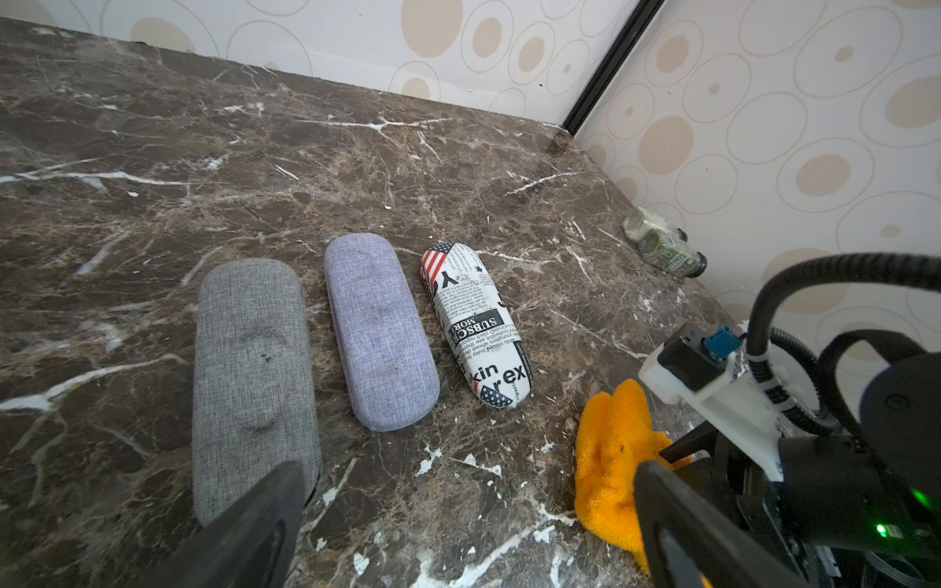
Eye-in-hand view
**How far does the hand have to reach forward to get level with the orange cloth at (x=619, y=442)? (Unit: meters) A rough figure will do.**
0.12 m

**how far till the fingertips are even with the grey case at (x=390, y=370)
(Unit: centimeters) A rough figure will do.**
12 cm

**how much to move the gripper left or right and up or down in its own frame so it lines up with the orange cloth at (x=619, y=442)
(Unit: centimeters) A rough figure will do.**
12 cm to the right, then 13 cm down

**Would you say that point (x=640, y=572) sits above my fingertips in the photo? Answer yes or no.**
No

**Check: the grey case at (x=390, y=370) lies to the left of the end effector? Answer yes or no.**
Yes

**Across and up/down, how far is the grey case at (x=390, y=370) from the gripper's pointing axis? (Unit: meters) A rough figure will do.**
0.05 m to the left, then 0.06 m down

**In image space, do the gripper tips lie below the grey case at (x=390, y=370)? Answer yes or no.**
Yes

